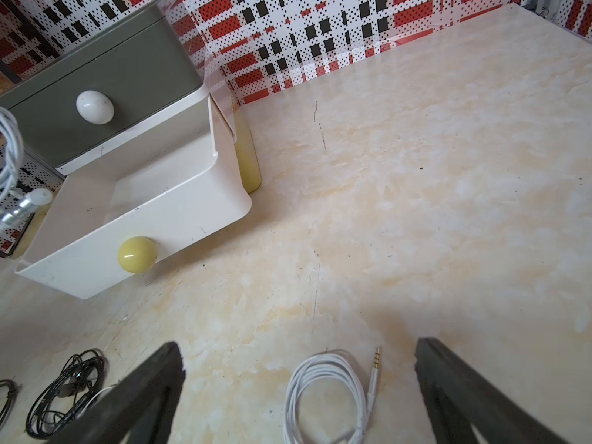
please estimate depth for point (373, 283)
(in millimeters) 233 mm.
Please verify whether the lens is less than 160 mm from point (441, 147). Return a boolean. False
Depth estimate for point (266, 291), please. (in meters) 0.268 m.
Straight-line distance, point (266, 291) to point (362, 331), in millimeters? 106 mm.
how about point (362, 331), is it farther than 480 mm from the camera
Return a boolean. False
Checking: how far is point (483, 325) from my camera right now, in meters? 0.185 m.
